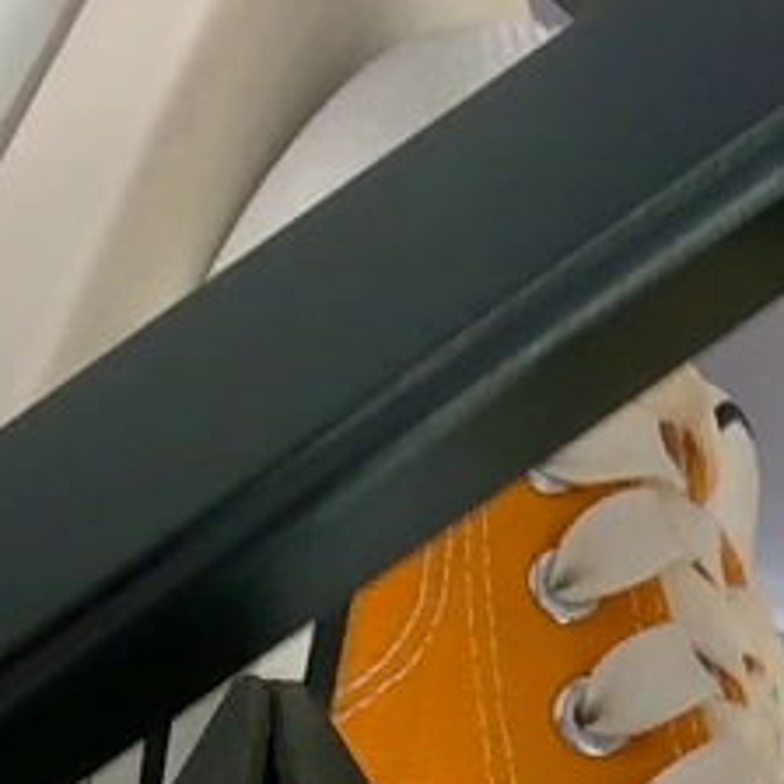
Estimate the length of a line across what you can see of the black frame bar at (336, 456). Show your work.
True span ≈ 2.4 cm
Edge pixels: (215, 281), (402, 552)
Apparent span = √((402 − 215)² + (552 − 281)²) = 329 px
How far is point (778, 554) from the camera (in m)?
0.565
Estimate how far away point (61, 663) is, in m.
0.090
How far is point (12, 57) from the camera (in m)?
0.179
